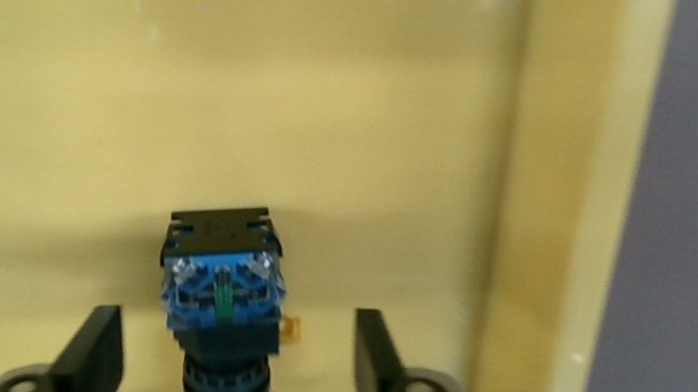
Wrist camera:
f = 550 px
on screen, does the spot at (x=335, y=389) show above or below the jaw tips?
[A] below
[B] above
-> [A] below
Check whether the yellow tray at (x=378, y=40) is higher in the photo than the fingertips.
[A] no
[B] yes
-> [B] yes
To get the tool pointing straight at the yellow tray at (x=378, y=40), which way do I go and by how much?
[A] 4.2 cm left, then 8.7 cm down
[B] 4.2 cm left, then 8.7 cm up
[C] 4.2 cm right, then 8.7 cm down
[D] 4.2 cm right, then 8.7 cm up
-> [D] 4.2 cm right, then 8.7 cm up
